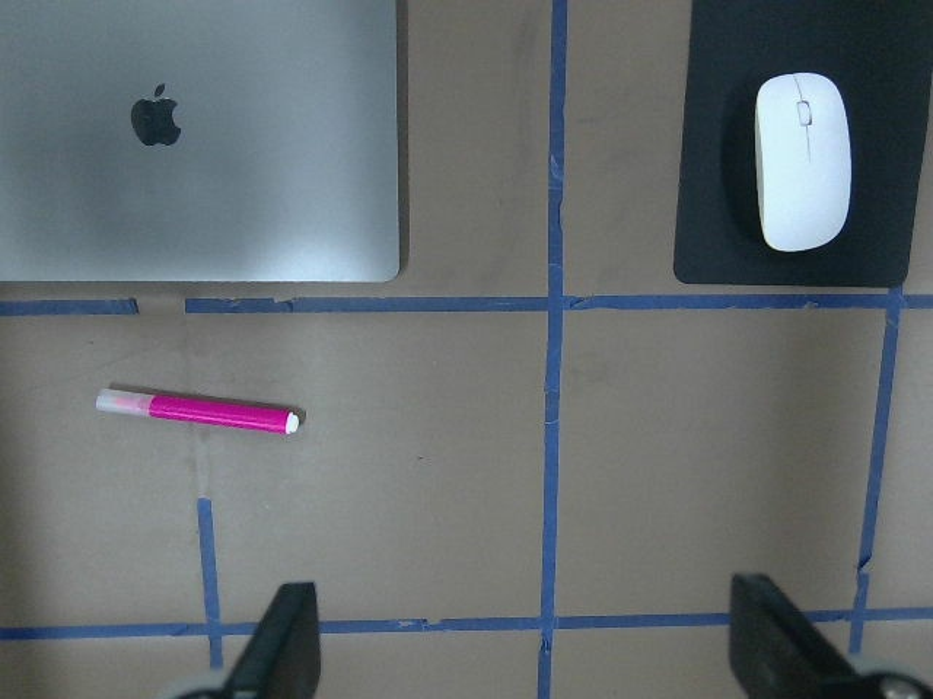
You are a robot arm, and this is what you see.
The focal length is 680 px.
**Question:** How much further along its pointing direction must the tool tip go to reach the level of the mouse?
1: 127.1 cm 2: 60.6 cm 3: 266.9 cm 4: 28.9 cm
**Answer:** 4: 28.9 cm

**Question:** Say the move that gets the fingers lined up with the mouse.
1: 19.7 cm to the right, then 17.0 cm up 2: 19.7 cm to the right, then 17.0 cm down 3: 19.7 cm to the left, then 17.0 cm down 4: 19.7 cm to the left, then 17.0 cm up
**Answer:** 1: 19.7 cm to the right, then 17.0 cm up

